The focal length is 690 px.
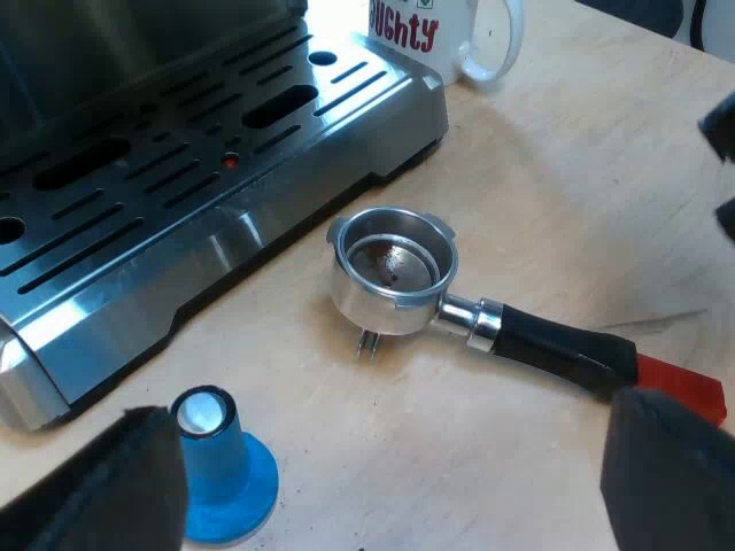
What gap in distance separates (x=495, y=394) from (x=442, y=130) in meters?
0.197

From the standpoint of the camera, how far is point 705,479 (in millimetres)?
88

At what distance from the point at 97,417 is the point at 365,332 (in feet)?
0.446

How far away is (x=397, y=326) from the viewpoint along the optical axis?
0.324 meters

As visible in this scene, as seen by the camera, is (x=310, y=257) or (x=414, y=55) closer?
(x=310, y=257)

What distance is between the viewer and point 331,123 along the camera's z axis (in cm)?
40.5

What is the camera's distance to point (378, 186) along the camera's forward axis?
458 mm

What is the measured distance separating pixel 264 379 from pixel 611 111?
344 millimetres

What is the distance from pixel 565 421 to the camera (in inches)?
13.68

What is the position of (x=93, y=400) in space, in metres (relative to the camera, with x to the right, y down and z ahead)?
(-0.138, 0.052, 0.341)

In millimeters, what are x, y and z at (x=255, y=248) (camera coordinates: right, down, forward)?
(-65, -24, 375)

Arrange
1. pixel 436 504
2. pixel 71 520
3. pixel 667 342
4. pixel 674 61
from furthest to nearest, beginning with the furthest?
pixel 674 61 → pixel 667 342 → pixel 436 504 → pixel 71 520

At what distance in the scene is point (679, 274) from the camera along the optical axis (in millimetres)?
419

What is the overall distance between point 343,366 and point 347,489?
0.068m

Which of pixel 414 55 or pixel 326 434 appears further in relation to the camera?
pixel 414 55

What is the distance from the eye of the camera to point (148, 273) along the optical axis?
12.94 inches

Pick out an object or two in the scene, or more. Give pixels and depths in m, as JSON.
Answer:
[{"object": "blue tamper", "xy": [218, 464], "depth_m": 0.268}, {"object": "white mug", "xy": [442, 36], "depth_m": 0.502}, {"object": "metal holder", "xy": [393, 271], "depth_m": 0.348}]

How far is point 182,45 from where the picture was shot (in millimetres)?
431
